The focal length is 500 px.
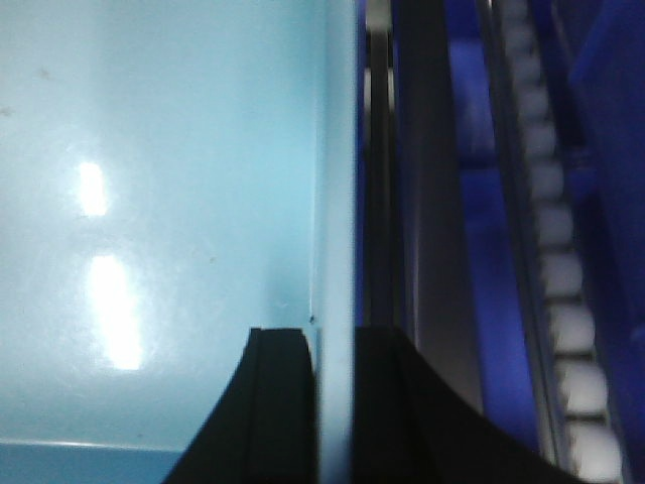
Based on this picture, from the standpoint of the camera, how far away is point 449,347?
0.274 metres

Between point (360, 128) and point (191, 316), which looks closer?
point (360, 128)

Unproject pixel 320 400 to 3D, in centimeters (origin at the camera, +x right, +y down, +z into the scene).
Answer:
(0.0, 3.0, 8.6)

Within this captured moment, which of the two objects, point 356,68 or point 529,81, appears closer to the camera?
point 356,68

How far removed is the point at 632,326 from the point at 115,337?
0.268 metres

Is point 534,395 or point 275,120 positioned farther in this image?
point 534,395

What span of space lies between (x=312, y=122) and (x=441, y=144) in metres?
0.130

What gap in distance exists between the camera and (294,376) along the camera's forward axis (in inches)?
3.59

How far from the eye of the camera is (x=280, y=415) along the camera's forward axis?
0.081 meters

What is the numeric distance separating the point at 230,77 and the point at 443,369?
183mm

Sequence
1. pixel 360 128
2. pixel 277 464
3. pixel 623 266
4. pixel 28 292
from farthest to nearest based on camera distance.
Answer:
pixel 623 266 > pixel 28 292 > pixel 360 128 > pixel 277 464

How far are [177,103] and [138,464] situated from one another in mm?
153

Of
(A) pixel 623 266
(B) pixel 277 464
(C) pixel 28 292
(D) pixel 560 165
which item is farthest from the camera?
(D) pixel 560 165

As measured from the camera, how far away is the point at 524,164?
15.23 inches

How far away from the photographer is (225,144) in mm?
229

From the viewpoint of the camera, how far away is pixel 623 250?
1.009 ft

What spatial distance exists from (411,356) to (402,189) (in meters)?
0.232

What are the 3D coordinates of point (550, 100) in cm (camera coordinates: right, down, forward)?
(18.9, -10.3, 41.4)

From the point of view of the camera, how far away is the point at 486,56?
45.5 centimetres

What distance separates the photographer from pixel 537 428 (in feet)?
0.990

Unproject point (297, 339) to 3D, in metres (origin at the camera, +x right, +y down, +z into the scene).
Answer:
(-0.005, 0.024, 0.104)

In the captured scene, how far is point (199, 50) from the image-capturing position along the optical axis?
23.4 cm
